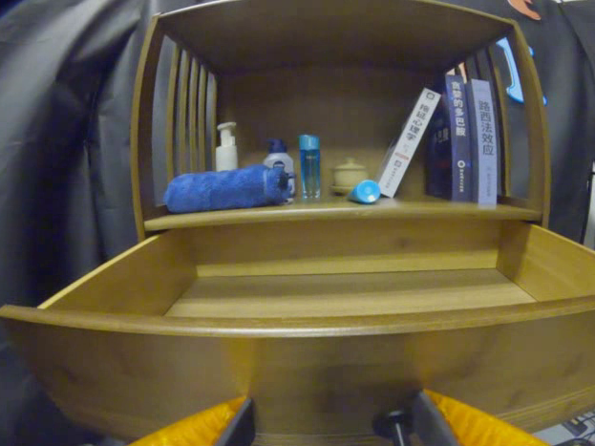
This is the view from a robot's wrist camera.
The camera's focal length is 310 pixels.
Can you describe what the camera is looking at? An open, empty drawer sits below a shelf, with the gripper's orange and black fingers at the bottom edge. On the shelf are a rolled blue towel, several bottles, a small lidded pot, a blue tube and some books on the right, one of them leaning. Dark sheeting hangs behind the unit on the left.
How far do you reckon the surface at [83, 169] is from the spot @ [398, 428] (centimeters)? About 90.4 centimeters
From the camera, how far is the spot @ [398, 428] (centimeters)? About 11.5 centimeters
Which is more close to camera, the surface at [83, 169] or the surface at [430, 344]? The surface at [430, 344]
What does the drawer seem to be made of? Wood
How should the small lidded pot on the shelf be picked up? Gently, by its body, keeping it upright
